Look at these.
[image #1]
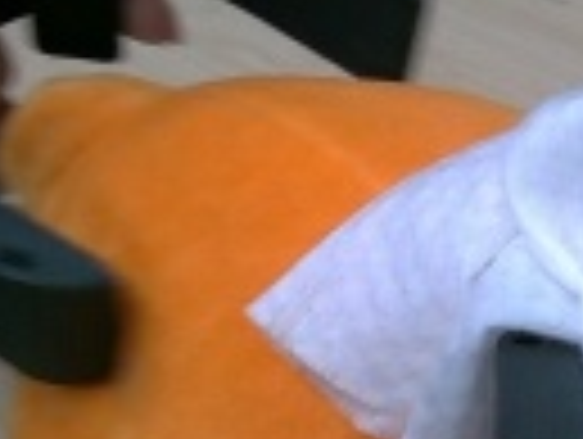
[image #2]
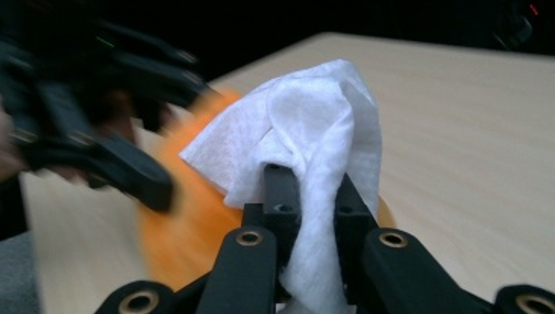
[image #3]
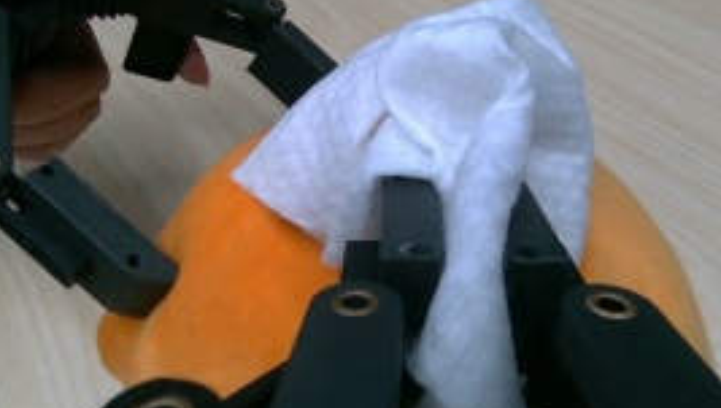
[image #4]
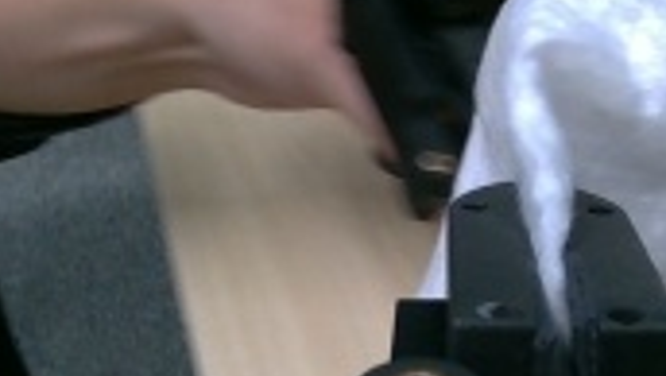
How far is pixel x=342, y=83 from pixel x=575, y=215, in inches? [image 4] 5.8 in.
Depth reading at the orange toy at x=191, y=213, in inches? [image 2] 4.6 in.
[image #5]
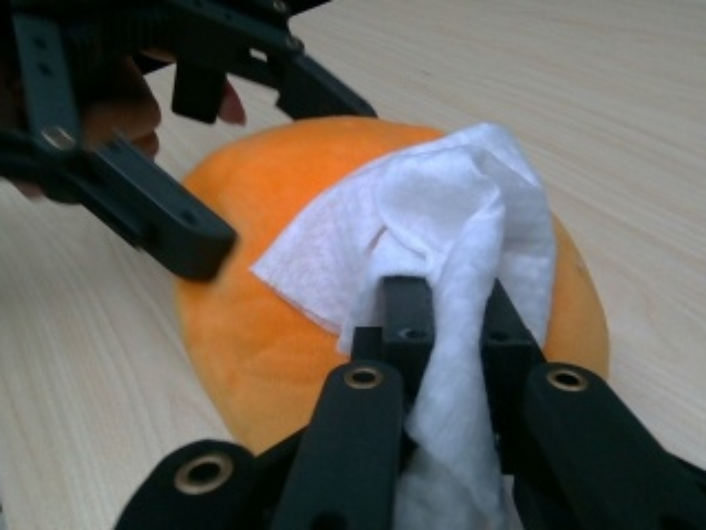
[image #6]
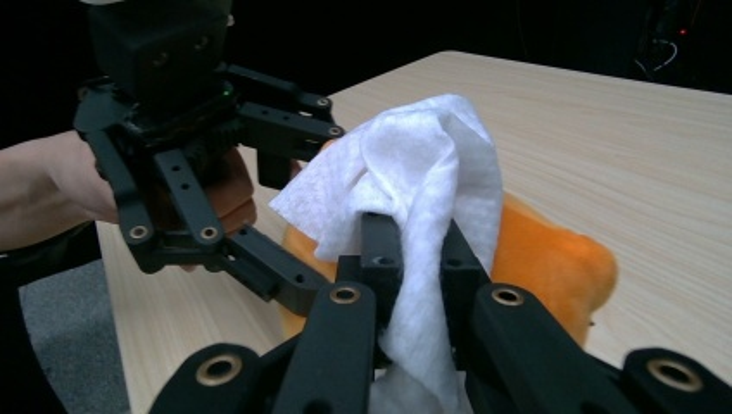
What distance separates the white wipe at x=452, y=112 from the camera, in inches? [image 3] 3.5 in.
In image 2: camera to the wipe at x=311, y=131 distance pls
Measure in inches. 3.5 in.
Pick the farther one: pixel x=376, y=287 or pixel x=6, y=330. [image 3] Pixel x=6, y=330.
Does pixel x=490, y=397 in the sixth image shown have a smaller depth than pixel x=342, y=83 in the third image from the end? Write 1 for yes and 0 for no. 1
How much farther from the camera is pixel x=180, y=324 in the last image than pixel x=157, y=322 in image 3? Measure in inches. 5.9 in.
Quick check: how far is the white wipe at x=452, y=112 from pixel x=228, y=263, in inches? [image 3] 2.0 in.
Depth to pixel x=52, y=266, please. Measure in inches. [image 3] 5.4 in.
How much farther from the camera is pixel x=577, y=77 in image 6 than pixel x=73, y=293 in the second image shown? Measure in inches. 9.7 in.
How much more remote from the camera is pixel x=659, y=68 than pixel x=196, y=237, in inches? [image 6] 52.7 in.
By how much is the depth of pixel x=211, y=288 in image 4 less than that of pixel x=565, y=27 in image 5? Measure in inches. 3.1 in.
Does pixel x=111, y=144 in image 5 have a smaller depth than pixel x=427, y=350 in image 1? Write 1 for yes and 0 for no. 0
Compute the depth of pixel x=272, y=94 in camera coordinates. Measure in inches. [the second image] 3.7 in.
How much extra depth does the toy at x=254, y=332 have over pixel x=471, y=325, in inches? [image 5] 1.0 in.
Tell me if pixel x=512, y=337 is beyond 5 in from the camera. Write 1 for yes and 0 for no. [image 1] 0
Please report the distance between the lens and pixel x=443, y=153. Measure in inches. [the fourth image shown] 7.6 in.
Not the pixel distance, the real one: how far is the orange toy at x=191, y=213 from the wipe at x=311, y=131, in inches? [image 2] 2.2 in.
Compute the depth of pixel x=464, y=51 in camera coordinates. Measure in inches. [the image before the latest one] 15.9 in.
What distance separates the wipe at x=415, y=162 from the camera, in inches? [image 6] 3.5 in.
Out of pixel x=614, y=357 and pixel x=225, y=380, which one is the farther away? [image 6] Pixel x=614, y=357.
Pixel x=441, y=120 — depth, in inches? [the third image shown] 3.5 in.
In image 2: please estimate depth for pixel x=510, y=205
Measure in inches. 9.8 in.
